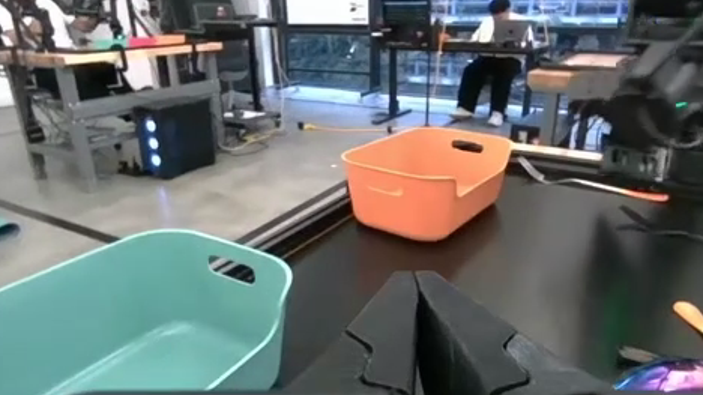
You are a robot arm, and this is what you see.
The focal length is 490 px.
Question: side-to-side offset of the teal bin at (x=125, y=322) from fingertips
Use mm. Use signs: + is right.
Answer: -184

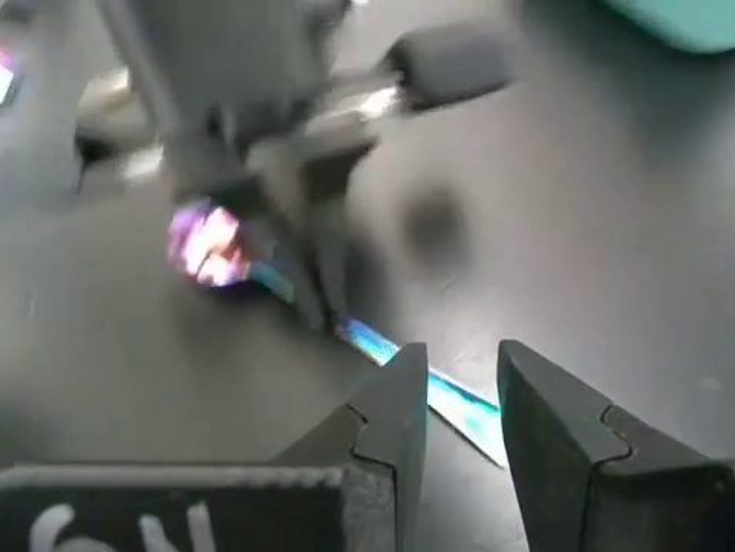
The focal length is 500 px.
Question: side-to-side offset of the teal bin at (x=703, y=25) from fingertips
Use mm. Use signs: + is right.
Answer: +156

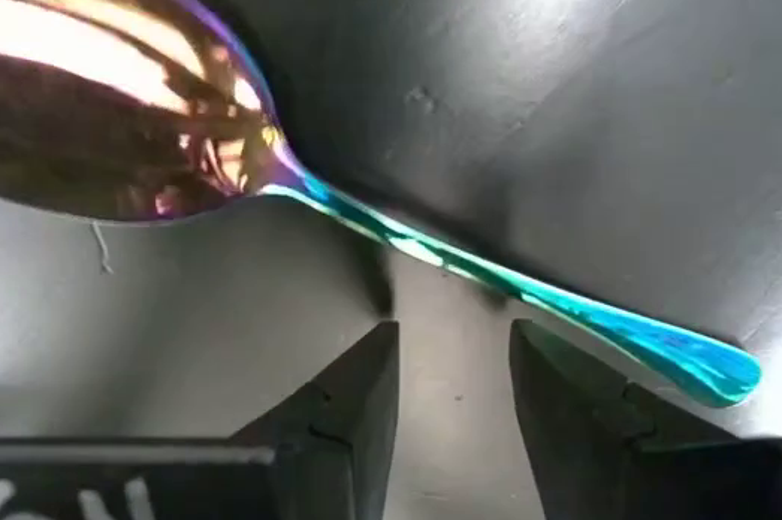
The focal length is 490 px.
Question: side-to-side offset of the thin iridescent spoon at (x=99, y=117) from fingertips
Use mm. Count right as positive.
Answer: -64

